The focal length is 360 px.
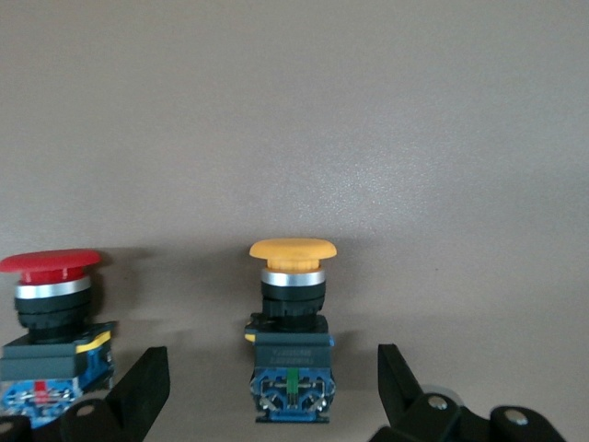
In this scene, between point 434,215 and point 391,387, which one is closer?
point 391,387

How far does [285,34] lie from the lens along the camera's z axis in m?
0.18

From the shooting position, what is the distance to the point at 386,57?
18.3cm

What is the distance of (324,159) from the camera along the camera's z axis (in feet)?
0.59

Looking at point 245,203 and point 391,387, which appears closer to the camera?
point 391,387

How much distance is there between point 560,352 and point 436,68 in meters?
0.16

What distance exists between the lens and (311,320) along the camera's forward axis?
0.17 metres

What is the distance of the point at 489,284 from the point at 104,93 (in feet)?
0.72

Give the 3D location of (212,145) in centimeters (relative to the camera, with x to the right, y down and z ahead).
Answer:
(-4.3, -3.9, 18.1)

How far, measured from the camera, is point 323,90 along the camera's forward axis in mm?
182

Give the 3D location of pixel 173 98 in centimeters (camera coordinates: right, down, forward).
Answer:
(-6.3, -6.3, 18.1)

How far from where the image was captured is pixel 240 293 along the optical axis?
181 mm

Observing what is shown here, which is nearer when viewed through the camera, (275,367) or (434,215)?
(275,367)

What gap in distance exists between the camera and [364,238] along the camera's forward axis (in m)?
0.18

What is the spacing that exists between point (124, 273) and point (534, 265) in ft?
0.69

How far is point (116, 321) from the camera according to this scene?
17.9 centimetres

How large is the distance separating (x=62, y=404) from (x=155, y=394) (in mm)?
55
